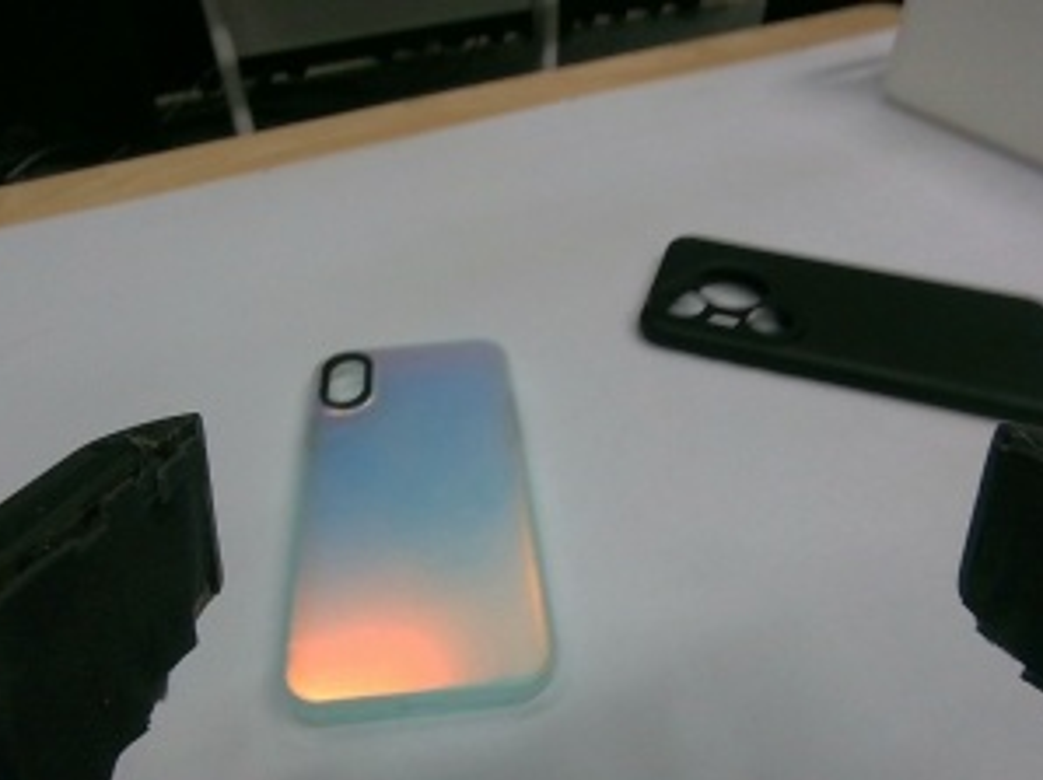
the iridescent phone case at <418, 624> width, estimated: 0.074 metres
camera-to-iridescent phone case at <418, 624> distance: 0.215 metres
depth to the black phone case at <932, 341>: 0.298 metres
